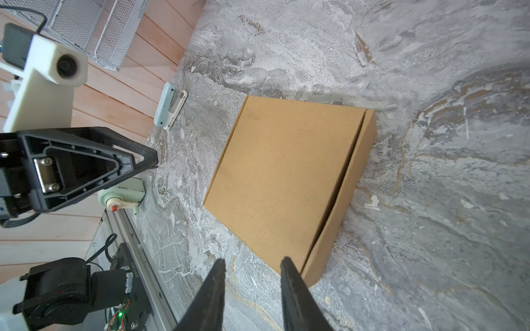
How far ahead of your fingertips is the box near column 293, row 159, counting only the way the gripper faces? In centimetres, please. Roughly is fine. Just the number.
10
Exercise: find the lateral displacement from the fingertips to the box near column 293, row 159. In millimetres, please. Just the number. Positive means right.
+36
